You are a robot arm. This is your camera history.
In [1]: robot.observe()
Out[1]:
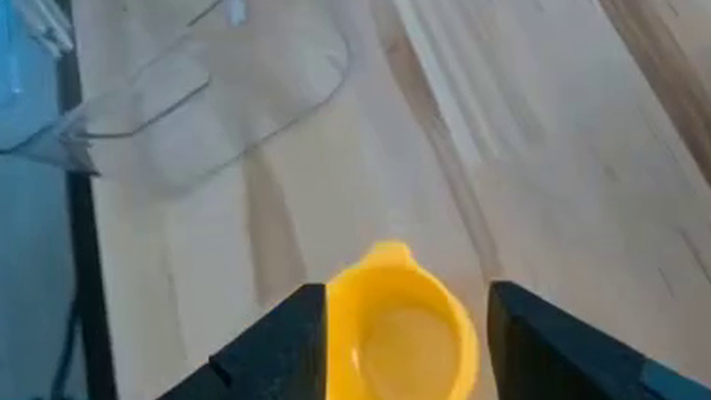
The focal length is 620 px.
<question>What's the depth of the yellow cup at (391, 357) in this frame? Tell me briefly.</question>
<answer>About 276 millimetres.</answer>
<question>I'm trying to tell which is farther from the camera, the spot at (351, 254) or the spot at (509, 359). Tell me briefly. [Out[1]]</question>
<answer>The spot at (351, 254).</answer>
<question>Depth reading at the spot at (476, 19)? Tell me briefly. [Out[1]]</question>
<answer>Somewhere near 314 millimetres.</answer>
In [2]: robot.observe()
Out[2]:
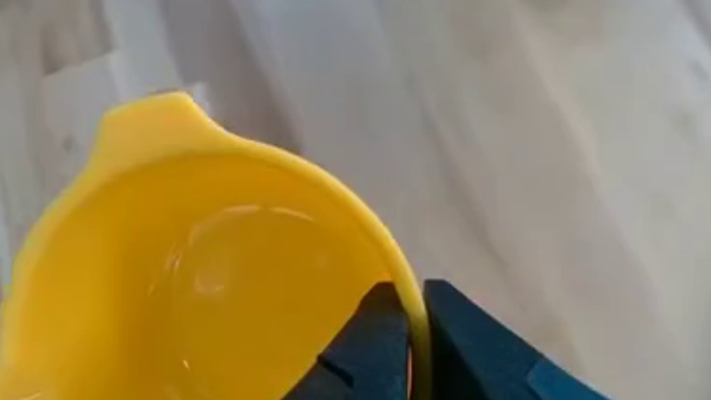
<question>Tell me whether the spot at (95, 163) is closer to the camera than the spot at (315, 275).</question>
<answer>yes</answer>
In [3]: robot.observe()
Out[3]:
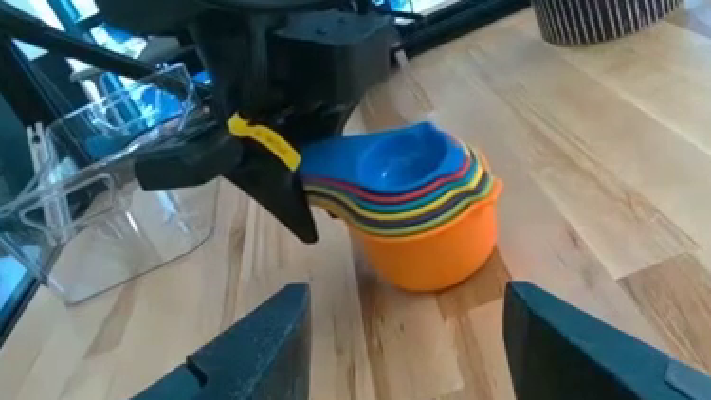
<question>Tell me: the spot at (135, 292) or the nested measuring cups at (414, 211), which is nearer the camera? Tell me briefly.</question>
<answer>The nested measuring cups at (414, 211) is closer.</answer>
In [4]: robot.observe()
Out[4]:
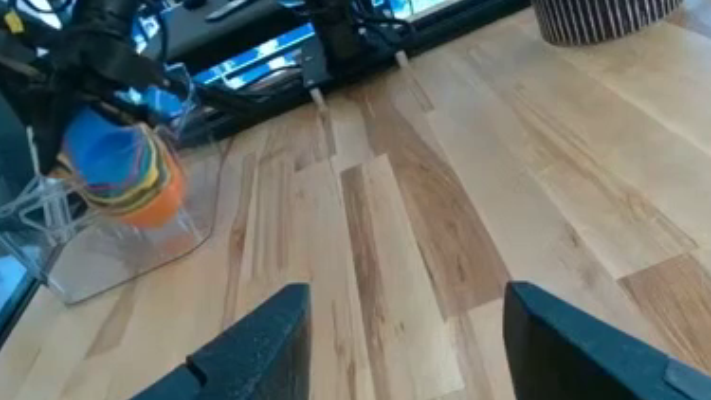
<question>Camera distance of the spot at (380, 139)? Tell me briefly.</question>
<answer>The camera is 567 millimetres from the spot at (380, 139).</answer>
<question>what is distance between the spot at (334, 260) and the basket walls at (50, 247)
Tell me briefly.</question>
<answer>Close to 257 millimetres.</answer>
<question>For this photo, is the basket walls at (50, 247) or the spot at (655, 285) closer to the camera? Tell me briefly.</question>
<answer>Should be the spot at (655, 285).</answer>
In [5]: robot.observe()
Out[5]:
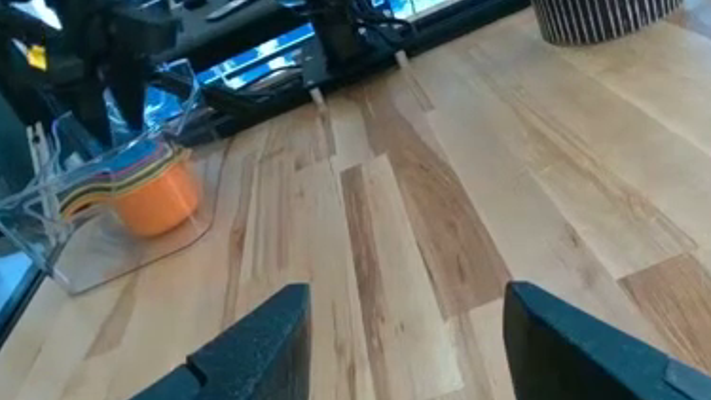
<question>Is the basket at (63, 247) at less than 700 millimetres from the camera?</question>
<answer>yes</answer>
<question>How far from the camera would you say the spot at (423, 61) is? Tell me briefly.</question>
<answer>The spot at (423, 61) sits about 701 millimetres away.</answer>
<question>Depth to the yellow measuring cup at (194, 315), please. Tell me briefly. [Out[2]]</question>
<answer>It's about 127 millimetres away.</answer>
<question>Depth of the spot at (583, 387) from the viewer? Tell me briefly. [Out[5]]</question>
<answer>76 millimetres from the camera.</answer>
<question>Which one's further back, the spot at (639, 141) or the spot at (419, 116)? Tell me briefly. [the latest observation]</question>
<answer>Looks like the spot at (419, 116).</answer>
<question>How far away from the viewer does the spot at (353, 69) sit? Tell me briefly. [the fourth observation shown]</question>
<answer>It's about 723 millimetres away.</answer>
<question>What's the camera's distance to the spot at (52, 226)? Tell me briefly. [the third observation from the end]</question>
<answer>The spot at (52, 226) sits about 499 millimetres away.</answer>
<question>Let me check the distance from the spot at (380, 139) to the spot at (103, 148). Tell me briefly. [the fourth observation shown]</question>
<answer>Around 243 millimetres, point to point.</answer>
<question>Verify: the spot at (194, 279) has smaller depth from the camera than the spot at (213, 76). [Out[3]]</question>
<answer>no</answer>
